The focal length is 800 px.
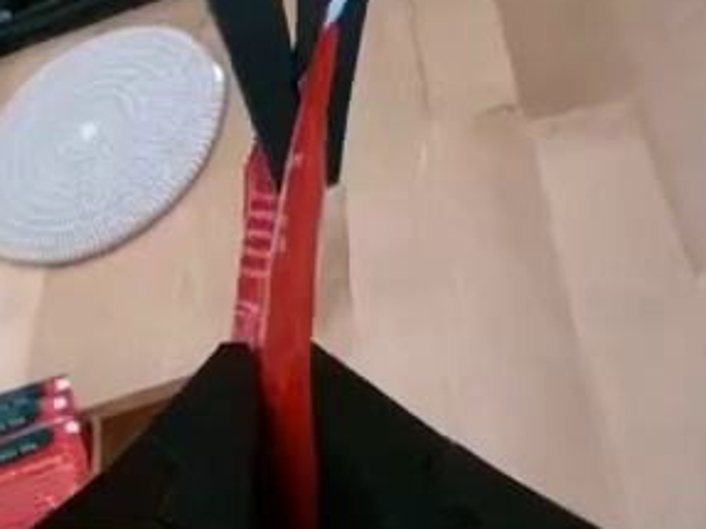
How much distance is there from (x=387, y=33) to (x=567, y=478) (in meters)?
0.274

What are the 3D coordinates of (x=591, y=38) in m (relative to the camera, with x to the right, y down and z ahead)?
(0.117, -0.115, 0.426)

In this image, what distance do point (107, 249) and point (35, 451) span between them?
158 millimetres

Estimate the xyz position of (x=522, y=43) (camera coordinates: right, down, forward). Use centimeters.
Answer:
(8.7, -11.7, 43.9)

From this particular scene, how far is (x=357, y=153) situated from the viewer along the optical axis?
0.434 meters

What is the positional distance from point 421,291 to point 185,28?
279mm

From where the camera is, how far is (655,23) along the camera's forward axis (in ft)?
1.374

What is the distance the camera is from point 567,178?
38.8cm

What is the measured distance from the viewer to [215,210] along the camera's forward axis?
1.460 feet

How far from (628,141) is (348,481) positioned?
0.345m

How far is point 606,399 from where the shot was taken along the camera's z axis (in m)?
0.331

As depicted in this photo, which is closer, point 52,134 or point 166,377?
point 166,377

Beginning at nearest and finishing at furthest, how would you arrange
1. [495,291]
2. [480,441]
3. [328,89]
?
[328,89]
[480,441]
[495,291]

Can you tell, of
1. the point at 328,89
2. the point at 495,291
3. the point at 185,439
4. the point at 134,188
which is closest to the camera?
the point at 185,439

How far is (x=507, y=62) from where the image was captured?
1.428 feet

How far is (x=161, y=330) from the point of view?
0.412 m

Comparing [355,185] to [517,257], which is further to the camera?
[355,185]

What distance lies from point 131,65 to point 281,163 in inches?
17.73

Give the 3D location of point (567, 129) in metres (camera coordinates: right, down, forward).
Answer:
(0.099, -0.065, 0.402)

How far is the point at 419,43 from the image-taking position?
463 millimetres

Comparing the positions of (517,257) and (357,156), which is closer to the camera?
(517,257)

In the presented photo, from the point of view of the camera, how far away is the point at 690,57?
15.81 inches

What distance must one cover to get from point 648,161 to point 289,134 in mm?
300
